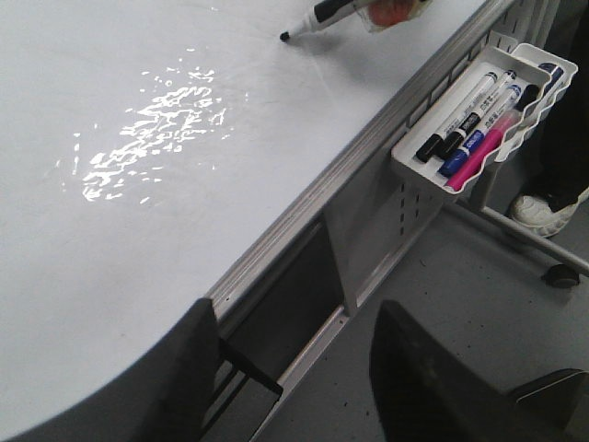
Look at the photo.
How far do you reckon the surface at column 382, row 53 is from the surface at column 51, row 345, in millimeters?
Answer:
285 mm
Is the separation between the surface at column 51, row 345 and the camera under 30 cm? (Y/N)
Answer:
Y
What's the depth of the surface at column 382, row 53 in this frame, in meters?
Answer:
0.337 m
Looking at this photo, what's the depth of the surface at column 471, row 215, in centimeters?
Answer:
120.3 cm
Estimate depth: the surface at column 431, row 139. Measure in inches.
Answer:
19.8 in
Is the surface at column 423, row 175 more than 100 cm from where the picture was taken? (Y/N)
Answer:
N
